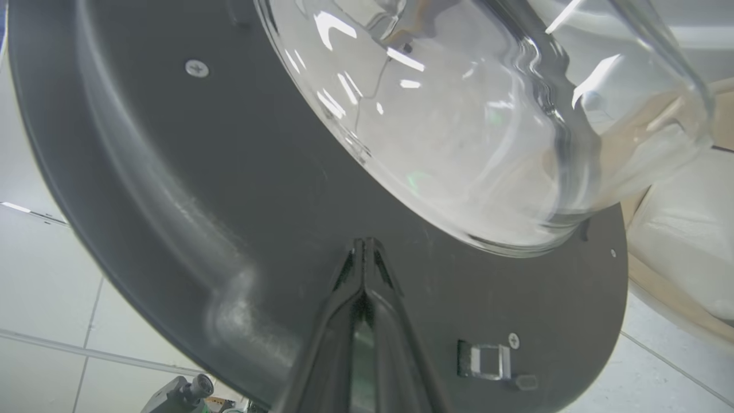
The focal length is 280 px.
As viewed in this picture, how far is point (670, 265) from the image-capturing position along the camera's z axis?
13.73 inches

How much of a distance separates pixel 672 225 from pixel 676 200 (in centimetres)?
3.5

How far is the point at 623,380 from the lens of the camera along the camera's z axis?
15.62 inches

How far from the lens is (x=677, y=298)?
32.2 cm

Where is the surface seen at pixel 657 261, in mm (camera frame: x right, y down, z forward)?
(389, 77, 358)

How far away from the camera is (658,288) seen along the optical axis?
33.7 centimetres

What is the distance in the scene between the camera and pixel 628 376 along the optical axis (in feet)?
1.293

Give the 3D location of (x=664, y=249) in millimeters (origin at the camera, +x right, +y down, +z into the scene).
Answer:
(398, 61, 357)

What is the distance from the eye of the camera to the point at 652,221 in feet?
1.228

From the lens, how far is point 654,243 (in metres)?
0.366

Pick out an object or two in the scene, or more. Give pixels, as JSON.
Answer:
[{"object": "glass dome", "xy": [459, 114]}, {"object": "door latch", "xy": [488, 361]}]

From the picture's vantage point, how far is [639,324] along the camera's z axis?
1.353 ft
